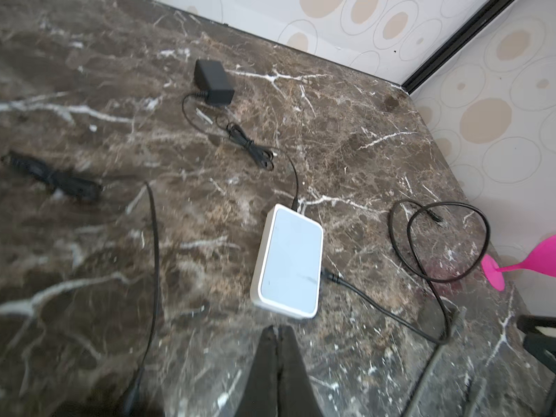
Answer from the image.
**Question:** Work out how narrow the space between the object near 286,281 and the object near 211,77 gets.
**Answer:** 15.3 centimeters.

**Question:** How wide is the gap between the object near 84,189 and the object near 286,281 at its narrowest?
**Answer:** 15.3 centimeters.

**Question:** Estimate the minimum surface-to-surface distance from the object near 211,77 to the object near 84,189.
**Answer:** 16.1 centimeters.

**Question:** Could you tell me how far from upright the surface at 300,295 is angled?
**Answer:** 88 deg.

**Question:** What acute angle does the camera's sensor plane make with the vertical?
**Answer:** 52 deg.

